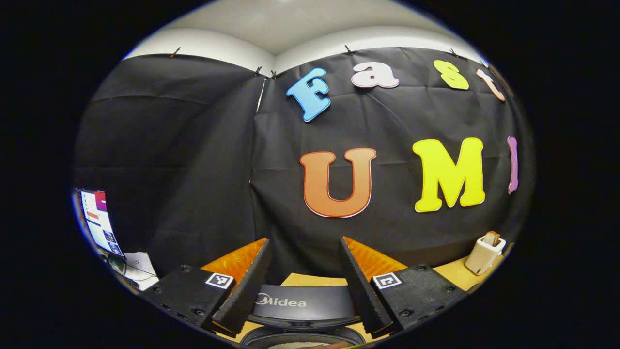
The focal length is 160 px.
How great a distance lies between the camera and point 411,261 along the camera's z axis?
390 millimetres

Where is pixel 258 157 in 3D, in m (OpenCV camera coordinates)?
(-0.248, -0.103, 0.726)

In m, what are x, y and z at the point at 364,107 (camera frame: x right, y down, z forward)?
(0.216, -0.301, 0.521)

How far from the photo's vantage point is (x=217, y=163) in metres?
0.631

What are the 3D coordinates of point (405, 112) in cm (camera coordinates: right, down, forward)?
(34.8, -25.8, 43.1)

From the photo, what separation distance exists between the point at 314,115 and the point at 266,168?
0.352 meters

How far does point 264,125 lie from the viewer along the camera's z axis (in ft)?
2.438

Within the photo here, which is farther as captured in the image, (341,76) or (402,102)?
(341,76)

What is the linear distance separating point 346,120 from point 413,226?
51.3 centimetres

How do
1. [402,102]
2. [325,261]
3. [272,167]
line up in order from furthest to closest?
1. [272,167]
2. [325,261]
3. [402,102]

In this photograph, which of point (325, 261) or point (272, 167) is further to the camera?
point (272, 167)

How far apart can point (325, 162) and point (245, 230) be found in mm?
533

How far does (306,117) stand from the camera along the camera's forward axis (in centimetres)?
65.2

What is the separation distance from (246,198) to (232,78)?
76.6 cm

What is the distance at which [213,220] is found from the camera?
593mm

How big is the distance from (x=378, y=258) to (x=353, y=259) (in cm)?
2.0

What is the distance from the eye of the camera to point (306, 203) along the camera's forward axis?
1.925ft

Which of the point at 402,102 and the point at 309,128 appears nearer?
the point at 402,102

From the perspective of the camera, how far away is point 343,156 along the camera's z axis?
21.68 inches

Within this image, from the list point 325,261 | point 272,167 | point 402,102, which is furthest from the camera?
point 272,167

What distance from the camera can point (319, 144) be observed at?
60.5cm

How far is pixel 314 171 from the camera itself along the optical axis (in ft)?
1.940

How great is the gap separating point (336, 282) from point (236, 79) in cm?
125.6
